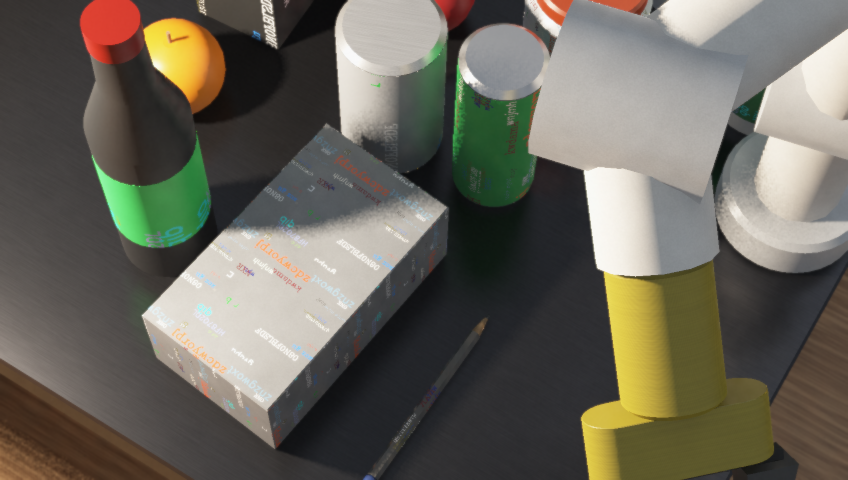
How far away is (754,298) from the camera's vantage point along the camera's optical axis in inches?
38.60

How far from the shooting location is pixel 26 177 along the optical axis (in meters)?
1.013

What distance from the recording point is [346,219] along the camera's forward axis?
93.2cm

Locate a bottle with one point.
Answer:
(144, 146)

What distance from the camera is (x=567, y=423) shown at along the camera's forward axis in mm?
940

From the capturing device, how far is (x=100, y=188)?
101.0 cm

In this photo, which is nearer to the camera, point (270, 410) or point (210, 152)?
point (270, 410)

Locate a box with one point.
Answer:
(298, 284)

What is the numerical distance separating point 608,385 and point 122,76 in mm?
348

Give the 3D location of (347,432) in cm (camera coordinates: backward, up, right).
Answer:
(-93.6, -11.4, -4.5)

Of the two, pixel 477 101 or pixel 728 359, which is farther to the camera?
pixel 728 359

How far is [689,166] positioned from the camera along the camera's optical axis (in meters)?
0.643

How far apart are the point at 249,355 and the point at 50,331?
0.149 m

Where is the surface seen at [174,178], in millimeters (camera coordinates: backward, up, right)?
(-886, 35, -140)

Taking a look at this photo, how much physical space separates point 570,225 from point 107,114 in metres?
0.314

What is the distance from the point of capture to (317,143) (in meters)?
0.956

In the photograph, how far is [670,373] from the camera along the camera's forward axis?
68.1 centimetres

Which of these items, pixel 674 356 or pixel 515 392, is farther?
pixel 515 392

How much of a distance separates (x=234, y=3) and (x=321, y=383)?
273 mm
